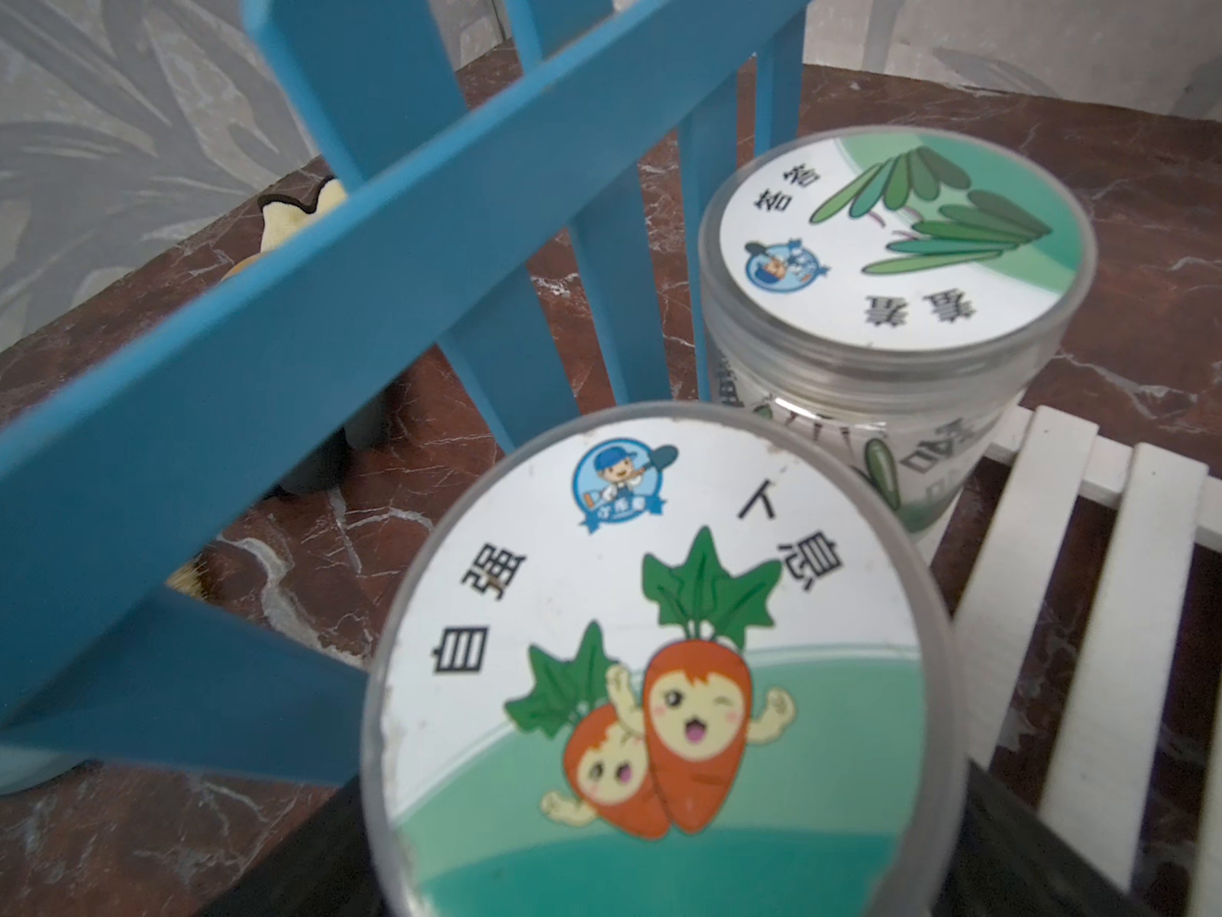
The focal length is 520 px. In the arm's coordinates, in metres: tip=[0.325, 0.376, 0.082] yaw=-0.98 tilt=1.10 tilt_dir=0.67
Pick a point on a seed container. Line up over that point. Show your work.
Seed container: at (650, 659)
Where the gripper would land: (672, 756)
Error right in the image: about 0.003 m
Error up in the image: about 0.006 m
Image right, in the arm's axes = (cos(yaw), sin(yaw)) = (cos(-0.98), sin(-0.98)) = (0.557, -0.830)
Image up, in the arm's axes = (-sin(yaw), cos(yaw)) = (0.830, 0.557)
Move = error right * image right + error up * image up = 0.003 * (0.557, -0.830) + 0.006 * (0.830, 0.557) = (0.007, 0.001) m
Target = tip + move = (0.325, 0.376) + (0.007, 0.001) = (0.332, 0.377) m
Distance to move = sqrt(0.007^2 + 0.001^2) = 0.007 m
Already lined up (within 0.02 m)? 0.007 < 0.02, so yes
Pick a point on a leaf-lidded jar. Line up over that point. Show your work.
Leaf-lidded jar: at (897, 238)
Where the gripper would land: (672, 756)
Error right in the image: about 0.054 m
Error up in the image: about 0.090 m
Image right, in the arm's axes = (cos(yaw), sin(yaw)) = (cos(-0.98), sin(-0.98)) = (0.557, -0.830)
Image up, in the arm's axes = (-sin(yaw), cos(yaw)) = (0.830, 0.557)
Move = error right * image right + error up * image up = 0.054 * (0.557, -0.830) + 0.090 * (0.830, 0.557) = (0.105, 0.005) m
Target = tip + move = (0.325, 0.376) + (0.105, 0.005) = (0.430, 0.381) m
Distance to move = sqrt(0.105^2 + 0.005^2) = 0.105 m
Already lined up (within 0.02 m)? 0.105 >= 0.02, so no
